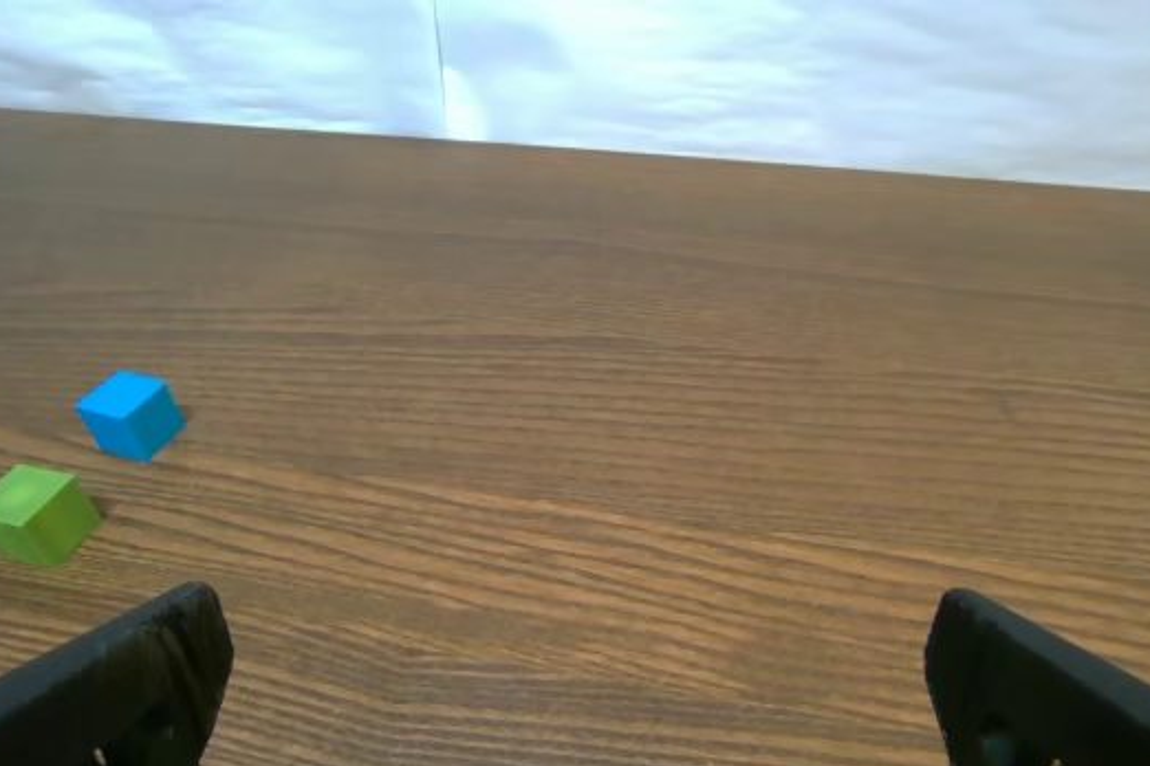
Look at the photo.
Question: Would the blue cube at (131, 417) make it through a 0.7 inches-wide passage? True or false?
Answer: false

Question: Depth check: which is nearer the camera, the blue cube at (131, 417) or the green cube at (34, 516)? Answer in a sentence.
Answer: The nearer one is the green cube.

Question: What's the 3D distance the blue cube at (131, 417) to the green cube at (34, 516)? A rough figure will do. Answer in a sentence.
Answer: I'd say 2 inches.

